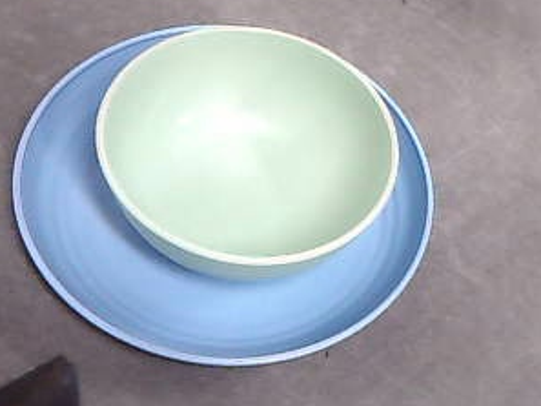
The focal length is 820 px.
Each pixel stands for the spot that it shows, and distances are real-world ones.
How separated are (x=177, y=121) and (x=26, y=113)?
81 mm

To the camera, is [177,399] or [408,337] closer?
[177,399]

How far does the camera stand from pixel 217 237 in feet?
1.355

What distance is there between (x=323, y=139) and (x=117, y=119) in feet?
0.348

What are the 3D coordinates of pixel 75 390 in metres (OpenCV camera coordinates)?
(-0.028, 0.028, 0.129)

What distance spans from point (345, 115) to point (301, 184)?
0.043 m

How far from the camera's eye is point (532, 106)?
0.496 meters

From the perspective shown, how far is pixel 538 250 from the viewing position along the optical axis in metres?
0.438

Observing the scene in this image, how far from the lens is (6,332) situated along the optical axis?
1.260 feet

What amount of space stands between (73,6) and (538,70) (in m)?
0.286

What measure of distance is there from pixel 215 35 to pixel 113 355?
0.163m

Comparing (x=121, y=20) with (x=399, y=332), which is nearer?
(x=399, y=332)

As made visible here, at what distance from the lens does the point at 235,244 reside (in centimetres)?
41.2

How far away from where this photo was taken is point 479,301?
41.7cm

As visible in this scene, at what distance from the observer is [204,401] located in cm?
37.6

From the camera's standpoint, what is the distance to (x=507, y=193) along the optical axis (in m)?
0.457

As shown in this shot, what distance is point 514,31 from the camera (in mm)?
532

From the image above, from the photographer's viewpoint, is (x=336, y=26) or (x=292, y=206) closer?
(x=292, y=206)

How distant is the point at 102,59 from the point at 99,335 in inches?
6.10

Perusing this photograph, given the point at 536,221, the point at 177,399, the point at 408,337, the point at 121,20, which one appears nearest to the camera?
the point at 177,399

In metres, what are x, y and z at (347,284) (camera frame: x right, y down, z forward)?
(0.037, 0.040, 0.404)

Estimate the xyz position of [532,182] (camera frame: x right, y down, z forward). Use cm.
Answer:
(15.1, -1.1, 46.3)

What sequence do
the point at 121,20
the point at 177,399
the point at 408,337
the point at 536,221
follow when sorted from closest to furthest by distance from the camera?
the point at 177,399, the point at 408,337, the point at 536,221, the point at 121,20
